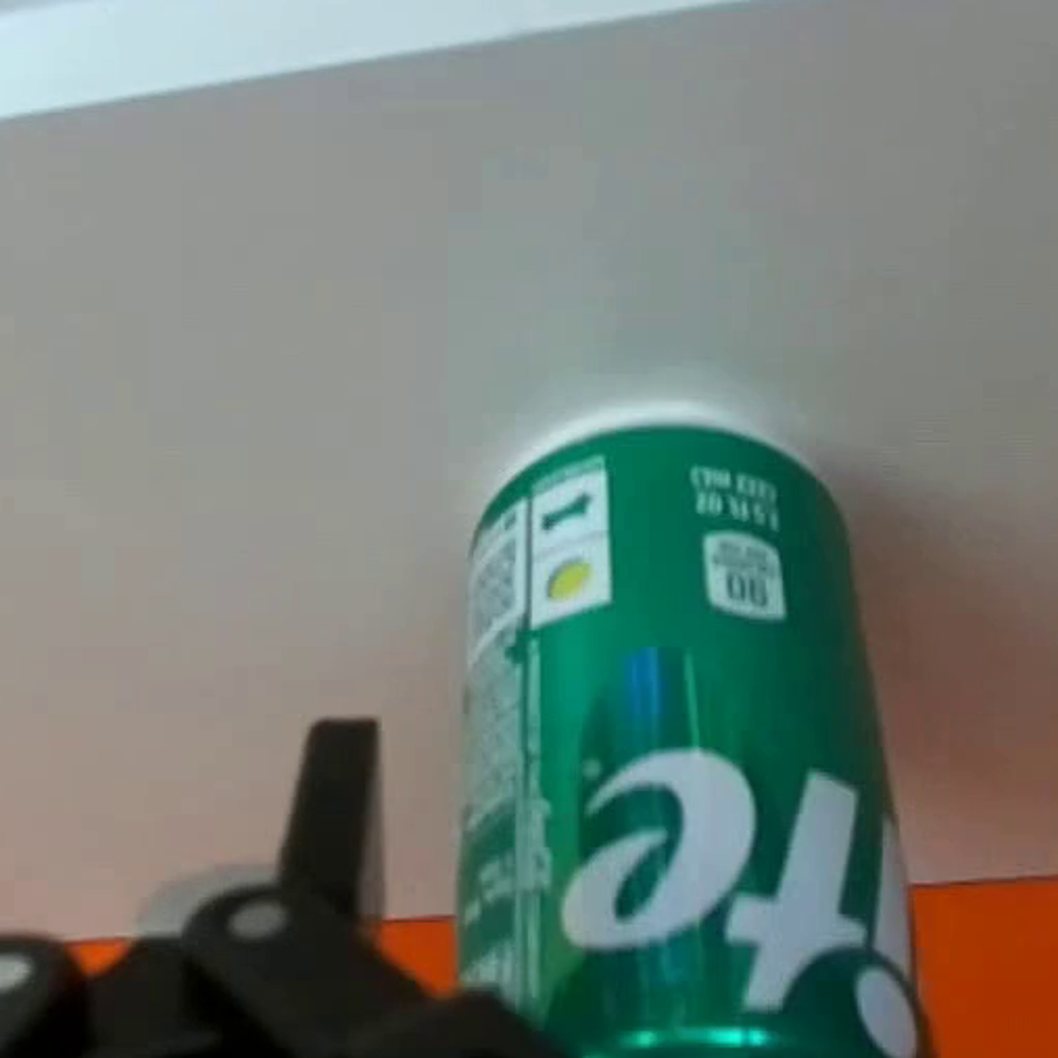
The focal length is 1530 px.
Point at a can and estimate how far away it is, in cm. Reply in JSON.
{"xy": [685, 908], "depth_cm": 16.2}
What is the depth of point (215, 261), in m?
0.196
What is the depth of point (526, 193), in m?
0.188
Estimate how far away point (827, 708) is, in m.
0.185
